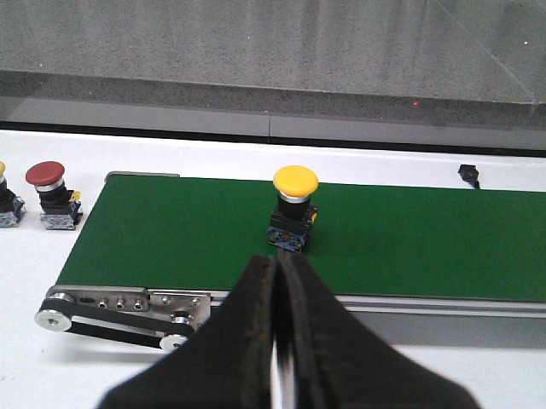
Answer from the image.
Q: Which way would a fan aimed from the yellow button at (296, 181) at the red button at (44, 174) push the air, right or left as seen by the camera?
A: left
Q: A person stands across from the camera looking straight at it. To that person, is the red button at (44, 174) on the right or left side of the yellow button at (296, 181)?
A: right
